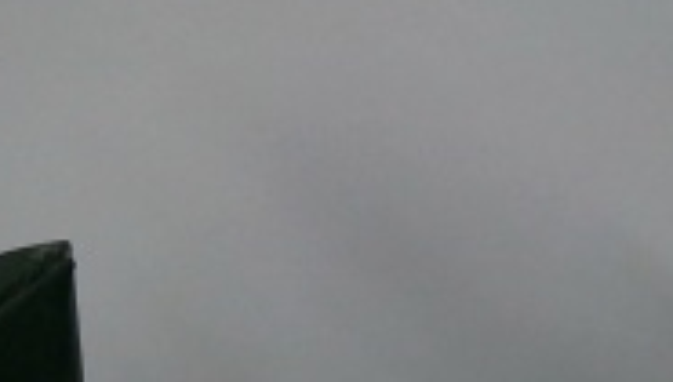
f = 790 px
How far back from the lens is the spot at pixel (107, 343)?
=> 0.150 metres
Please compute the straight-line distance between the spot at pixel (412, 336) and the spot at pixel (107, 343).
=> 0.057 metres
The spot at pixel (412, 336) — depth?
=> 0.146 metres
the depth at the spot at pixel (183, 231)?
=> 0.164 metres
